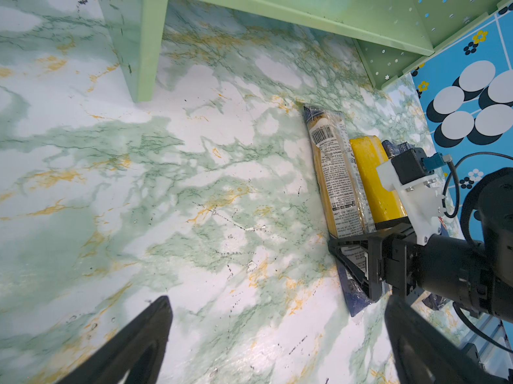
- Left or right: which way must the jaws travel to line up with the long yellow plastic pack at <384, 201>?
= right
